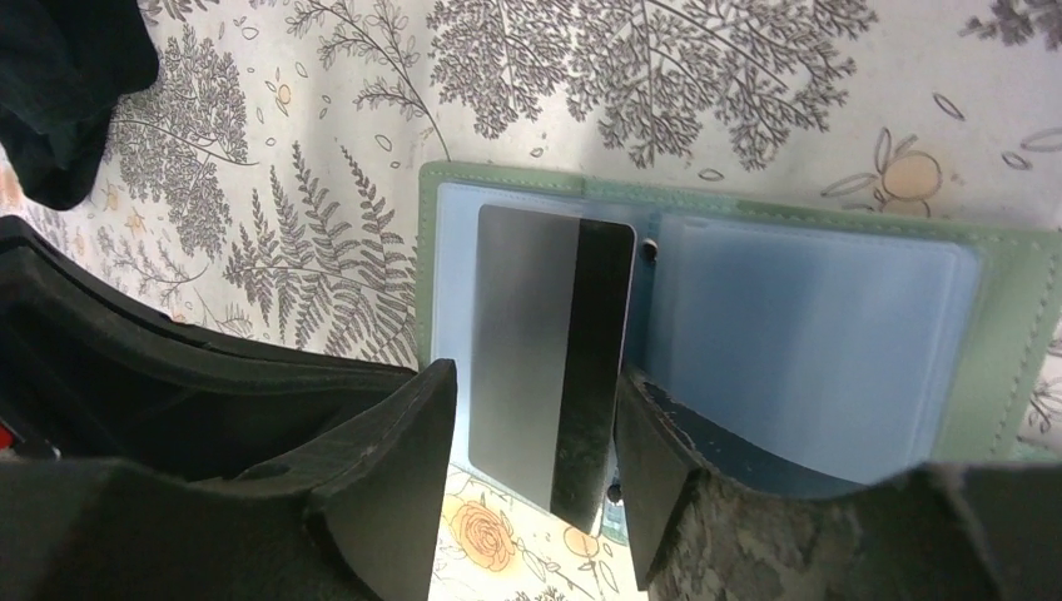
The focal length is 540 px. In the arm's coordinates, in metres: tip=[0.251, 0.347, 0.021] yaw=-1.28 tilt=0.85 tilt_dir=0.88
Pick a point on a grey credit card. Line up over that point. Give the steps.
Grey credit card: at (526, 326)
Going straight down, the gripper lands at: (544, 367)
Gap right in the image ≈ -0.006 m
Gap up in the image ≈ 0.011 m
Image right, in the arm's axes = (cos(yaw), sin(yaw)) = (cos(-1.28), sin(-1.28)) = (0.287, -0.958)
Image up, in the arm's axes = (-sin(yaw), cos(yaw)) = (0.958, 0.287)
Move = gap right × image right + gap up × image up = -0.006 × (0.287, -0.958) + 0.011 × (0.958, 0.287) = (0.009, 0.009) m
New position = tip + move = (0.251, 0.347) + (0.009, 0.009) = (0.260, 0.356) m
Distance to move = √(0.009² + 0.009²) = 0.013 m
Lined up to begin with (within 0.02 m)? 0.013 < 0.02, so yes
